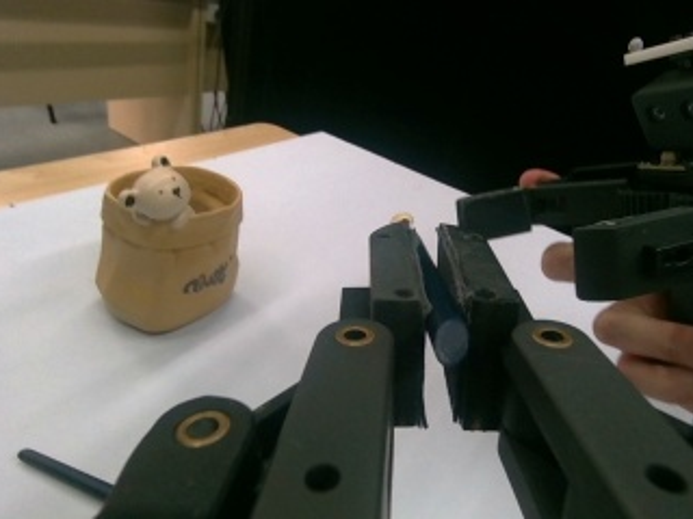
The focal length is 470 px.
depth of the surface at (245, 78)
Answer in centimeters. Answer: Estimated at 150.5 centimeters.
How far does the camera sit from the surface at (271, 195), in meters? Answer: The depth is 0.473 meters.
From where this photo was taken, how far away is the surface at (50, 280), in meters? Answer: Close to 0.313 meters.
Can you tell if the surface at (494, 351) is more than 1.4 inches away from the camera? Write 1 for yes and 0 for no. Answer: 1
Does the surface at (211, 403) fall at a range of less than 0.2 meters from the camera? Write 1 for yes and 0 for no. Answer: 1
